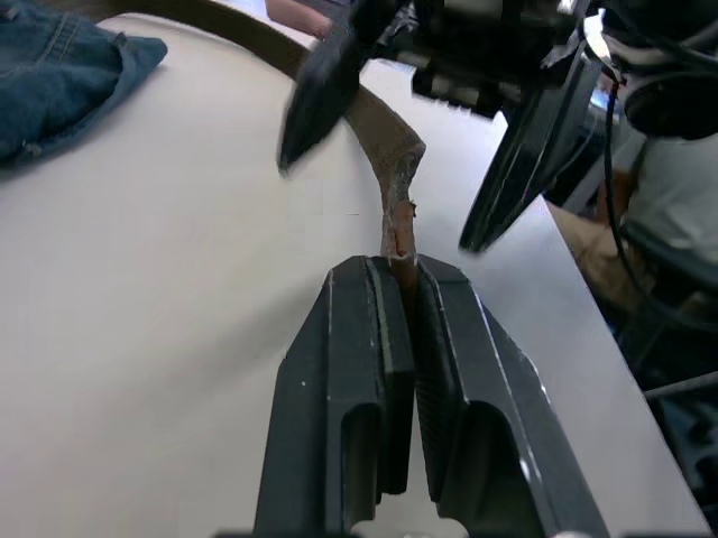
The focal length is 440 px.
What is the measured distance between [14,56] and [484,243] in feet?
1.000

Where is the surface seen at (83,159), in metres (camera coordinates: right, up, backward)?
(-0.131, 0.051, -0.206)

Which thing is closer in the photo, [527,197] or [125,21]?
[527,197]

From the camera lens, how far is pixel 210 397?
131 millimetres

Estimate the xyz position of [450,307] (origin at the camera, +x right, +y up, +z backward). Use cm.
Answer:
(1.4, -0.7, -7.0)

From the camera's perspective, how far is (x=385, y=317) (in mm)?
69

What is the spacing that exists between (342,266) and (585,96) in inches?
5.30

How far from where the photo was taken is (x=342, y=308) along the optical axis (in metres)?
0.070

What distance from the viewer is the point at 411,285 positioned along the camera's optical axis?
0.079 m

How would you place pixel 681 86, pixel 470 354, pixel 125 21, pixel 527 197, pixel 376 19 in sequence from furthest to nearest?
pixel 125 21 > pixel 681 86 > pixel 376 19 > pixel 527 197 > pixel 470 354

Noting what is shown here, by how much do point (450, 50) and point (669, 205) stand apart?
3.179 feet

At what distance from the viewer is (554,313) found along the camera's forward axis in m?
0.230

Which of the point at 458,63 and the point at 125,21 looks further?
the point at 125,21

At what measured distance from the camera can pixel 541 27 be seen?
144mm

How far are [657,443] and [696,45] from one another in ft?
0.605

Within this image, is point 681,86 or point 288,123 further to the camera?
point 681,86

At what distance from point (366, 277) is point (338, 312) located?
0.035ft

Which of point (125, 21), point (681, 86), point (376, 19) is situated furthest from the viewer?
point (125, 21)

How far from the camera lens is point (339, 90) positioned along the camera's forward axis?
159 millimetres

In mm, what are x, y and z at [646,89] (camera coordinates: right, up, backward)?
(166, 102, -250)

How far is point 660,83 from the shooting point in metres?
0.243

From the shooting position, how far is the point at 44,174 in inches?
7.49

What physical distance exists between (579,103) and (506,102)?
0.026m
